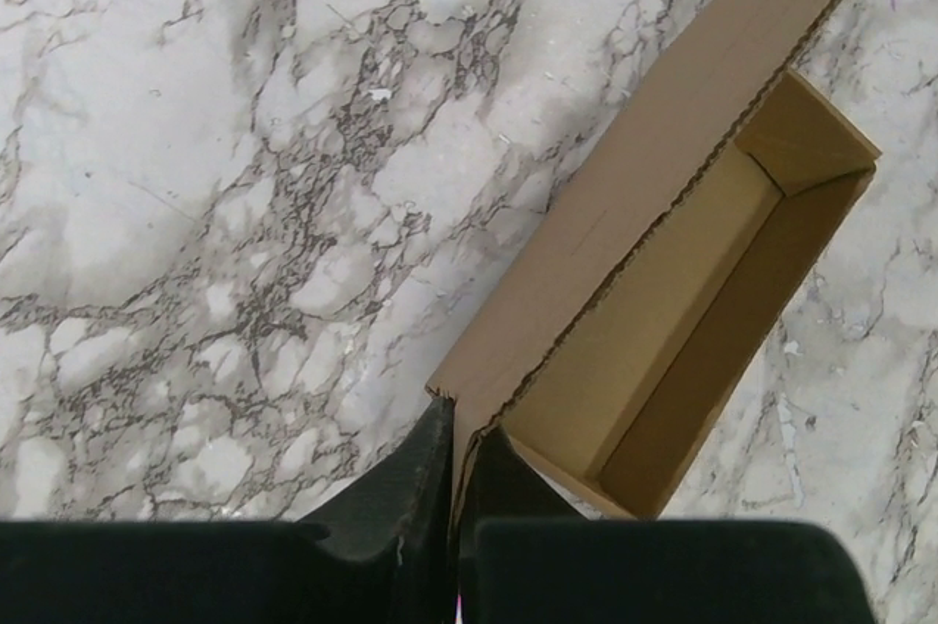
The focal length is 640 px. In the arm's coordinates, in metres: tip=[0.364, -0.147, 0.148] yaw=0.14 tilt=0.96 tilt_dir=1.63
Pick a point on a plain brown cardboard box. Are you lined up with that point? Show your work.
Plain brown cardboard box: pixel (672, 250)
Spot straight below the gripper: (438, 398)
Error right in the image ≈ 0.105 m
Error up in the image ≈ 0.066 m
Image right, in the arm's axes = (cos(yaw), sin(yaw)) = (cos(0.14), sin(0.14)) = (0.990, 0.140)
Image up, in the arm's axes = (-sin(yaw), cos(yaw)) = (-0.140, 0.990)
Move = error right * image right + error up * image up = 0.105 * (0.990, 0.140) + 0.066 * (-0.140, 0.990) = (0.095, 0.080) m
Target = tip + move = (0.364, -0.147) + (0.095, 0.080) = (0.459, -0.067) m
Distance to move = sqrt(0.095^2 + 0.080^2) = 0.124 m
Lined up (within 0.02 m)? 0.124 >= 0.02, so no
